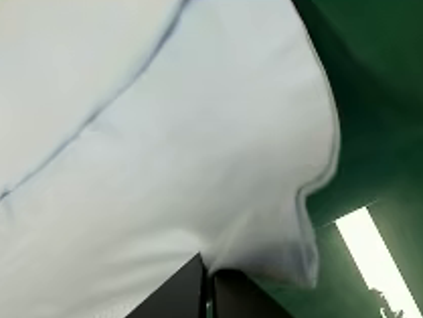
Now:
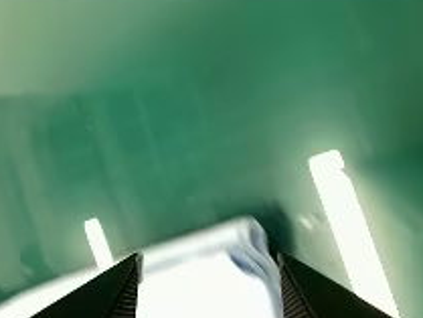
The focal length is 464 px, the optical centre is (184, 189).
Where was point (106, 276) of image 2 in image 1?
on the gripper
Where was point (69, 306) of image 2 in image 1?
on the gripper
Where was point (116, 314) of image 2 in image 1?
on the gripper
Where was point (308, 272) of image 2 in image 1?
on the gripper
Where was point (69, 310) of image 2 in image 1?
on the gripper
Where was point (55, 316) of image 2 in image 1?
on the gripper
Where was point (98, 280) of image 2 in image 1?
on the gripper
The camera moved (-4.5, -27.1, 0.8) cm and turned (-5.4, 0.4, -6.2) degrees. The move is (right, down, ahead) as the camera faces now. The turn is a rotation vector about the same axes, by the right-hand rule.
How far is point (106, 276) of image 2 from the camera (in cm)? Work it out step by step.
In image 1: it moves with the camera, so can't triangulate
Depth ≈ 14.5 cm
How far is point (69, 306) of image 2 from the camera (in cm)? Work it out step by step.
In image 1: it moves with the camera, so can't triangulate
Depth ≈ 12.2 cm
